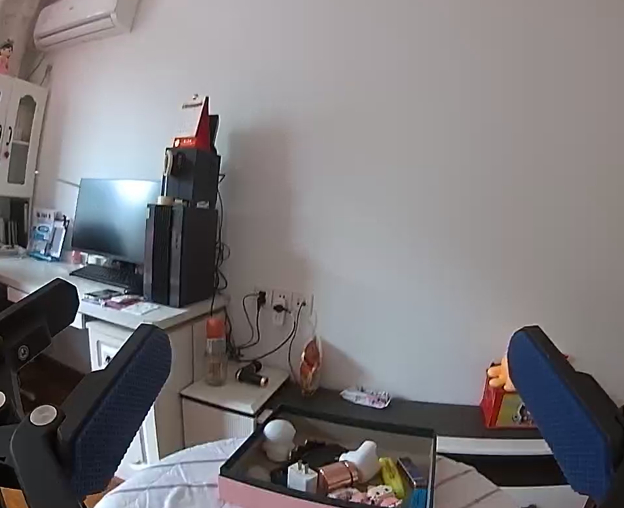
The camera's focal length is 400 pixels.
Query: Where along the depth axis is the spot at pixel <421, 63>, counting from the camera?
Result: 1.468m
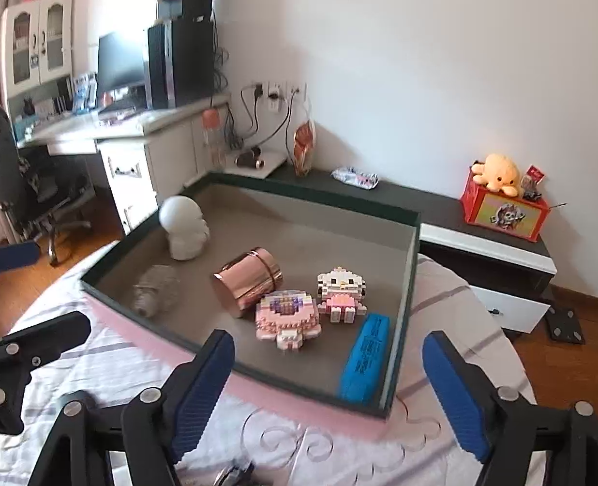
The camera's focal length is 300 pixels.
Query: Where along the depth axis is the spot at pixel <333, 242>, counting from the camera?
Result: 0.353m
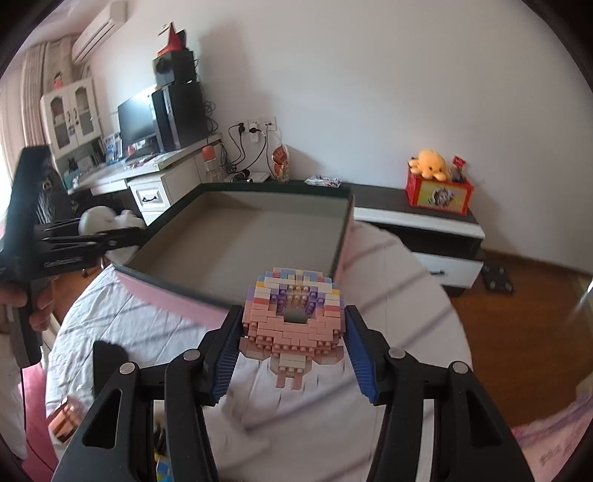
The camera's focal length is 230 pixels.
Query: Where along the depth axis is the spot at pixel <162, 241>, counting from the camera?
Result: 0.324m
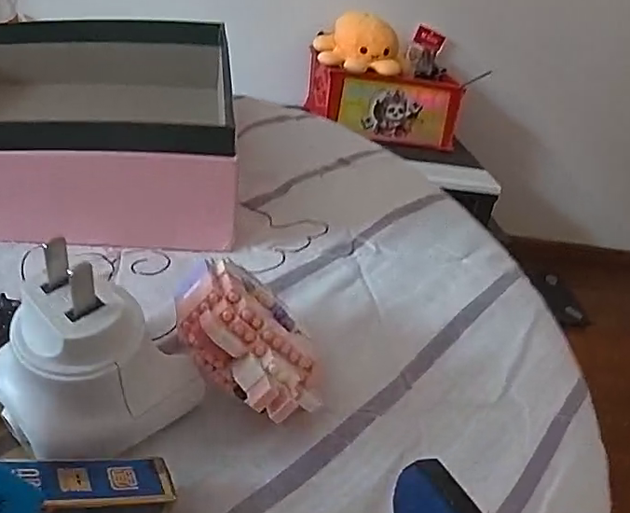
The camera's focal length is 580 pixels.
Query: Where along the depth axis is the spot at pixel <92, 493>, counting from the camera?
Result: 0.123m
